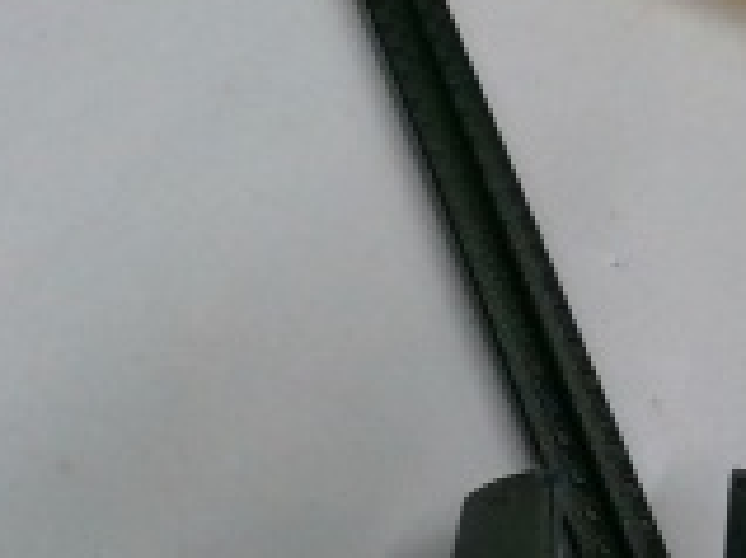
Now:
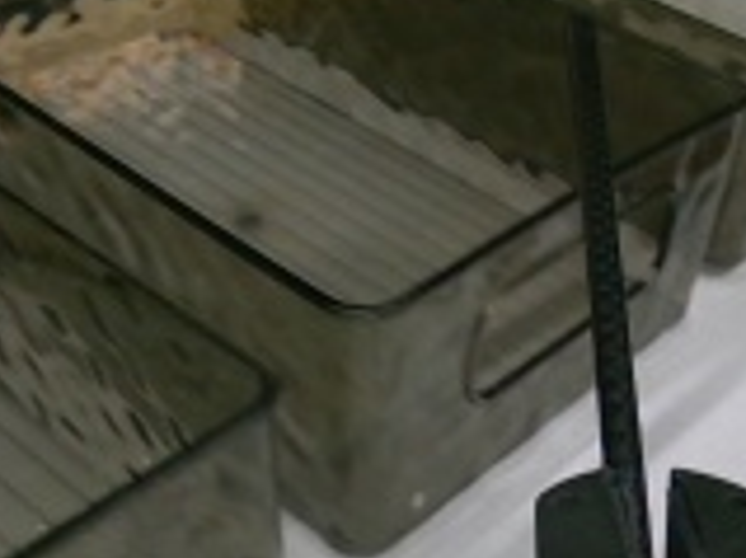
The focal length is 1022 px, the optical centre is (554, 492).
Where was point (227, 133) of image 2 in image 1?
out of view
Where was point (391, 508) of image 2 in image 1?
out of view
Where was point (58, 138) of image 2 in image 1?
out of view
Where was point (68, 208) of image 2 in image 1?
out of view
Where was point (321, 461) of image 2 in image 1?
out of view
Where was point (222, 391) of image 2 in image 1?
out of view
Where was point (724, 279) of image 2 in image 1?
out of view
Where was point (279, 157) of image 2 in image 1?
out of view
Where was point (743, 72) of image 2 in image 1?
out of view
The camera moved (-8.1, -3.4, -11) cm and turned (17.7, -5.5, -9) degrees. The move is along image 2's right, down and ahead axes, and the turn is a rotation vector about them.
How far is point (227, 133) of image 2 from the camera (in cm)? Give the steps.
In image 1: out of view, so can't triangulate
Depth by eye ≈ 36.7 cm
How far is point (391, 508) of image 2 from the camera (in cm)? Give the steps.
In image 1: out of view, so can't triangulate
Depth by eye ≈ 24.0 cm
